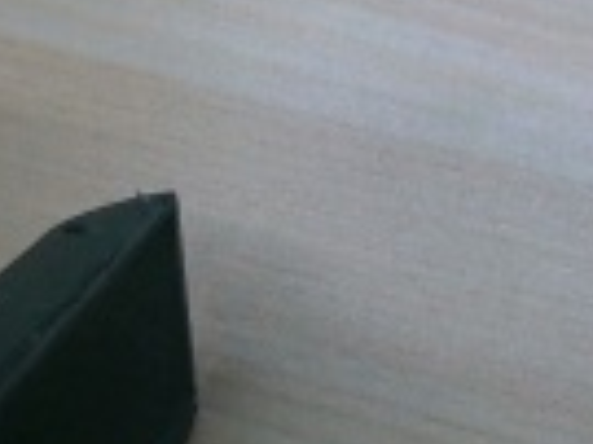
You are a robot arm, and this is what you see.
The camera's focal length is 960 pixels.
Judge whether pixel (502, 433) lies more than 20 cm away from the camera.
No

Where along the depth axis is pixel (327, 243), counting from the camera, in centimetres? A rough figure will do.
11 cm

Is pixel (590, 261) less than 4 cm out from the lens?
No

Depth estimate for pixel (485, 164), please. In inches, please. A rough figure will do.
4 in

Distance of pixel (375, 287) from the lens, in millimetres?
109 mm

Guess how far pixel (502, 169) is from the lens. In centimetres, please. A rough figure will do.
11 cm

